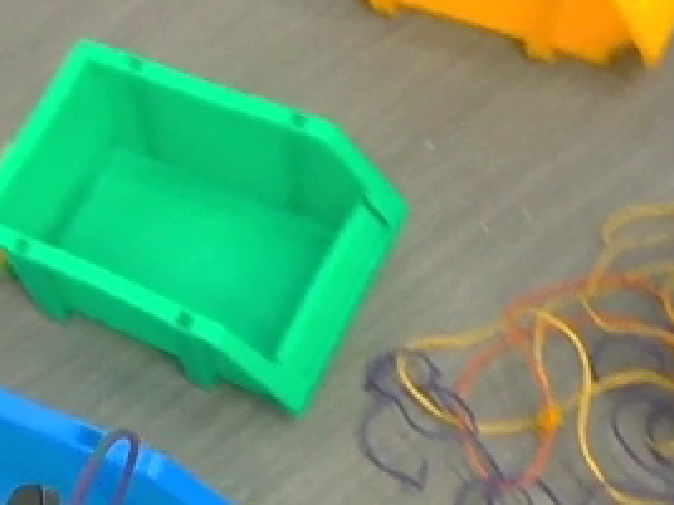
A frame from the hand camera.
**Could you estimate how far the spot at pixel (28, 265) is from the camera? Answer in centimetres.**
Along the camera's viewing axis, the spot at pixel (28, 265) is 51.1 cm out.

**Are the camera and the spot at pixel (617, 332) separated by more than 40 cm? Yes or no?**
yes

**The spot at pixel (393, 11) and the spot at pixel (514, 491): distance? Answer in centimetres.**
The segment joining the spot at pixel (393, 11) and the spot at pixel (514, 491) has a length of 28.2 cm.

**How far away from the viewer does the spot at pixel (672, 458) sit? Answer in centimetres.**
The distance from the camera to the spot at pixel (672, 458) is 53.2 cm.

